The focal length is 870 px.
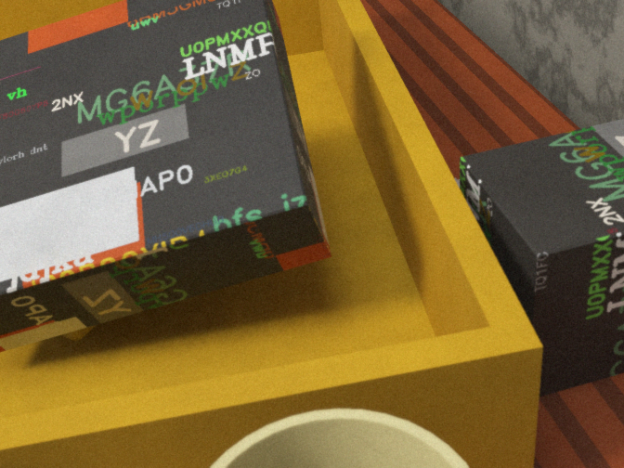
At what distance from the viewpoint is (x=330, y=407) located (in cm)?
27.4

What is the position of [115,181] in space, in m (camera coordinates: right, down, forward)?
(-0.081, -0.022, 0.361)

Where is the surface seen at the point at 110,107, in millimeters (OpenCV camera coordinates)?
(-89, -56, 385)

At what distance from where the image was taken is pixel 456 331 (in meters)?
0.337

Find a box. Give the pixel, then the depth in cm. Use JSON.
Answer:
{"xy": [120, 169], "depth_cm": 36.3}

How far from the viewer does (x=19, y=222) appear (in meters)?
0.362

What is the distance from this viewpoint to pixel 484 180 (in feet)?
1.136

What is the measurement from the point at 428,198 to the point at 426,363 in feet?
0.301

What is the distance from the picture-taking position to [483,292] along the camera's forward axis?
0.296 metres

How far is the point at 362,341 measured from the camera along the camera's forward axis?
38.5 centimetres

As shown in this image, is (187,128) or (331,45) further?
(331,45)

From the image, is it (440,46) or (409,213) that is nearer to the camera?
(409,213)

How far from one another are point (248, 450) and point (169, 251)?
147mm

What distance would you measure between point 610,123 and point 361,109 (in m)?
0.155

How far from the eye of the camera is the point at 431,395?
278mm

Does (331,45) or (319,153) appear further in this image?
(331,45)

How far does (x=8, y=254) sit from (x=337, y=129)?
238mm

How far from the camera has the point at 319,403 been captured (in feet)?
0.893
